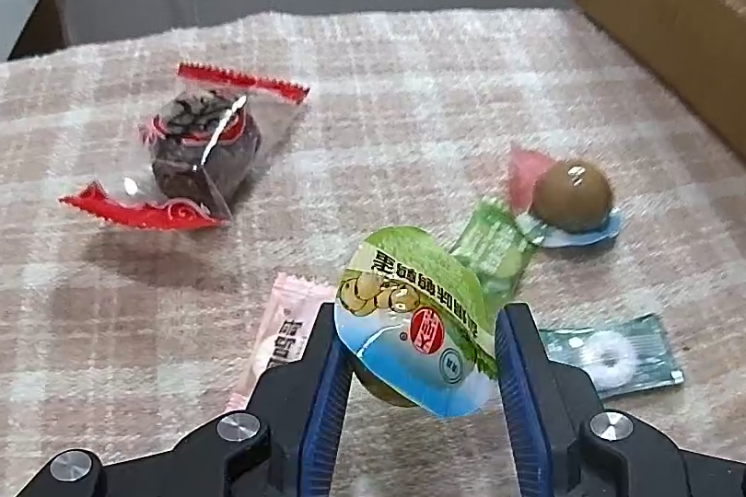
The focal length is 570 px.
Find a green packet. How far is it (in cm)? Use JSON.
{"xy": [413, 316], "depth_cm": 10.0}
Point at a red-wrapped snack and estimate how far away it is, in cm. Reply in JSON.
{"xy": [223, 121], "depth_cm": 16.9}
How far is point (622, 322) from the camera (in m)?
0.167
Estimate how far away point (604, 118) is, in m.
0.234
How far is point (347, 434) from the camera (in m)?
0.134
